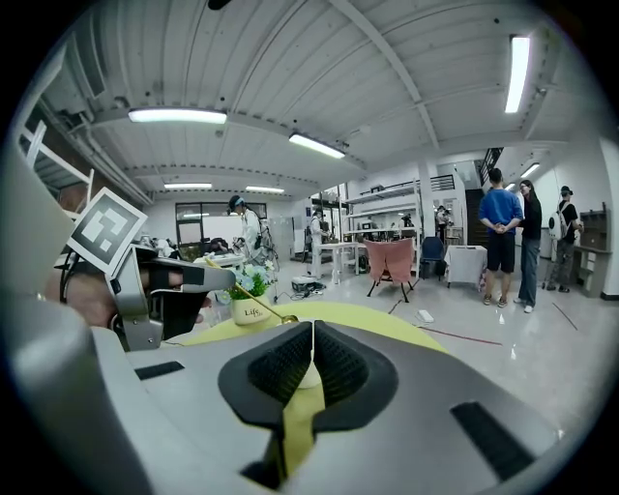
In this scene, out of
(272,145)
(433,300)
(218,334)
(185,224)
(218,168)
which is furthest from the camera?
(185,224)

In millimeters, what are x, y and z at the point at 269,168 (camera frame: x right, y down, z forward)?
(-1199, -2213, 3636)

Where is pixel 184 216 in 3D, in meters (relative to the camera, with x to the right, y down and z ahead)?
(-4.405, -1.138, 3.999)

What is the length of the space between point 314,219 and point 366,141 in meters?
2.133

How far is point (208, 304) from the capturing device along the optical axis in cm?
16.8

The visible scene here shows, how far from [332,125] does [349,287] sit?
303.6 centimetres

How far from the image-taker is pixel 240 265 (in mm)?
1720

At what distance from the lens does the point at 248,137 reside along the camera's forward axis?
226.2cm

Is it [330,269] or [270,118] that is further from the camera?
[330,269]

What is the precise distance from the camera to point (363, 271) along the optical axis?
135.75 inches

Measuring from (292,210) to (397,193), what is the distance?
3841mm

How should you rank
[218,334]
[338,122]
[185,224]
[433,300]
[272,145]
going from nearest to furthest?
[218,334] < [433,300] < [338,122] < [272,145] < [185,224]

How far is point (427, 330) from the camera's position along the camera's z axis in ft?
3.717

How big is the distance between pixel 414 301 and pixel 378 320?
1.915 meters

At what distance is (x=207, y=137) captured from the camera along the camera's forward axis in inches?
77.65

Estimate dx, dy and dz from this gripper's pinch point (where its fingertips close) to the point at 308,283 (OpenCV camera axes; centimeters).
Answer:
(-8.8, 59.3, 259.0)

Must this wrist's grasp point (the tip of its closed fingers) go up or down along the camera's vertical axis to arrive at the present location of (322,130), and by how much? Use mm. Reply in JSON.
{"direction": "up", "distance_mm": 2312}

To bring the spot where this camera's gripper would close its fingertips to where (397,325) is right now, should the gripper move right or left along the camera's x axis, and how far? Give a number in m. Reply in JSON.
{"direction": "right", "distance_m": 0.243}

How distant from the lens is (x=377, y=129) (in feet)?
7.324

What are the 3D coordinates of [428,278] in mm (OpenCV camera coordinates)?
(2324, 595, 2468)

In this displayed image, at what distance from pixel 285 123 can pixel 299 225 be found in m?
3.974

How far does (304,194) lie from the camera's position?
5.366 meters

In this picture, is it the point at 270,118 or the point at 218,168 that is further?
the point at 218,168

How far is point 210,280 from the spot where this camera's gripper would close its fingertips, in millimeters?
118

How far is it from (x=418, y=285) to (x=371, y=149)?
3179 millimetres

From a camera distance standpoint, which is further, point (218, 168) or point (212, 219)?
point (212, 219)

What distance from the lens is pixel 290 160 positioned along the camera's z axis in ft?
11.105
